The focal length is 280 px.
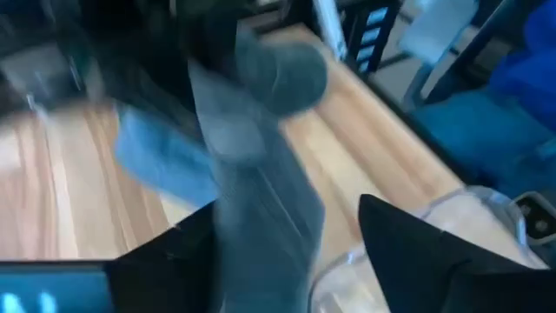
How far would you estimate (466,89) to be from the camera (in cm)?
82.4

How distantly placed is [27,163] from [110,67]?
13.07 inches

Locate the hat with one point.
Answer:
[260,200]

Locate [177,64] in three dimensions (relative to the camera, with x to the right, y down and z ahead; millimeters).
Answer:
(-45, -42, 124)

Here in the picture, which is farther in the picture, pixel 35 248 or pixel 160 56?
pixel 35 248

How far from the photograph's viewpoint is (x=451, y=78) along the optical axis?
2.812 ft

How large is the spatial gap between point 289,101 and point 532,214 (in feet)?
0.971

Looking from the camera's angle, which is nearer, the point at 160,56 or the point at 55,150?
the point at 160,56

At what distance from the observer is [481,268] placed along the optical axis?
57 millimetres

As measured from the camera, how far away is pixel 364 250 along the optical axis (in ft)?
0.938

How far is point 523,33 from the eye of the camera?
0.661 meters

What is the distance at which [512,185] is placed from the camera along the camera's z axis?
1.724 ft

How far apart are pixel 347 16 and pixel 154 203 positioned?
47.7cm

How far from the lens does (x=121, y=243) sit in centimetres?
28.5

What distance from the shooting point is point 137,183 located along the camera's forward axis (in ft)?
1.056

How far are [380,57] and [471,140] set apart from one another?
26.7 cm

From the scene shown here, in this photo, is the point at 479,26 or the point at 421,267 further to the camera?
the point at 479,26

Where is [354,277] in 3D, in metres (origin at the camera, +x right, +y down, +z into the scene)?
(0.072, 0.115, 0.272)
